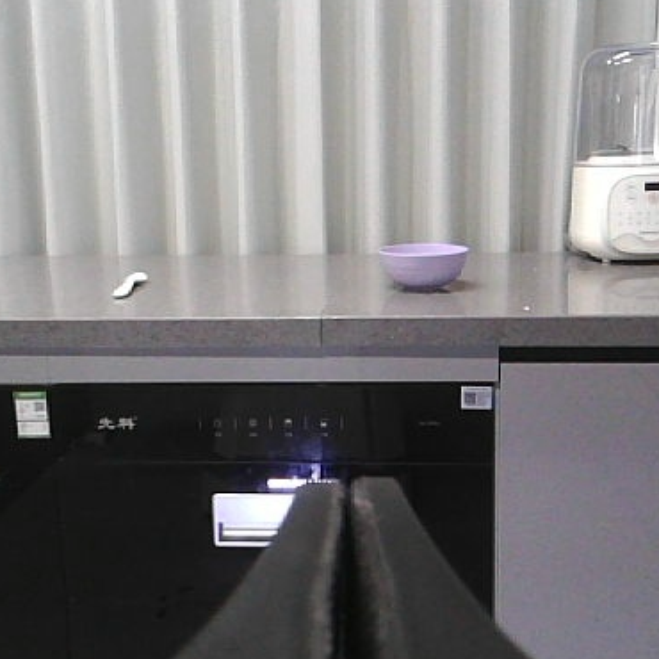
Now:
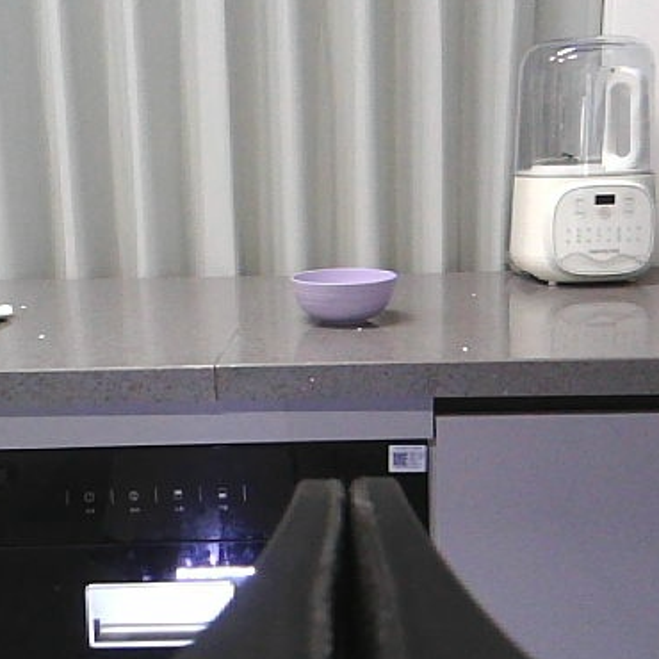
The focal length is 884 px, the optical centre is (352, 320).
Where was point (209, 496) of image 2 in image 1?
[313, 424]
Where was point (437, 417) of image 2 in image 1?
[502, 364]
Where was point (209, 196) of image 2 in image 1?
[302, 184]
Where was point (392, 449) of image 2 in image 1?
[464, 390]
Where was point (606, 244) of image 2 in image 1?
[655, 226]
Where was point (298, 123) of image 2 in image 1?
[381, 120]
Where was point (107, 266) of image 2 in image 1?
[213, 245]
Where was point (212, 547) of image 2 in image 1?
[315, 467]
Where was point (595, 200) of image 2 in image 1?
[645, 187]
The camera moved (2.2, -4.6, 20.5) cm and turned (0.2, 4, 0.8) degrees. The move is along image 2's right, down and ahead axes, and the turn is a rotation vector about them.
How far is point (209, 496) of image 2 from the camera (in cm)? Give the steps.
Match in image 1: (313, 424)
Lens distortion: small
Corrected for the turn = (313, 424) rotated by (-0.2, -4, -0.8) degrees = (252, 429)
Shift in y = 429 − 496 = -67 px
Pixels from centre = 429 − 320 = 109 px
Depth = (focal length × move down − pixels from centre × move ahead) / shift = (884 × (-4.6) − 109 × 20.5) / (-67) = (-4066.4 − 2234.5) / (-67) = -6300.9 / (-67) = 94.0 cm
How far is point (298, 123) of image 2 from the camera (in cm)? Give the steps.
Match in image 1: (381, 120)
Lens distortion: small
Corrected for the turn = (381, 120) rotated by (-0.2, -4, -0.8) degrees = (316, 123)
Shift in x = 316 − 298 = 18 px
Pixels from centre = 316 − 352 = -36 px
Depth = (focal length × move right − pixels from centre × move ahead) / shift = (884 × 2.2 − (-36) × 20.5) / 18 = (1944.8 − (-738)) / 18 = 2682.8 / 18 = 149.0 cm
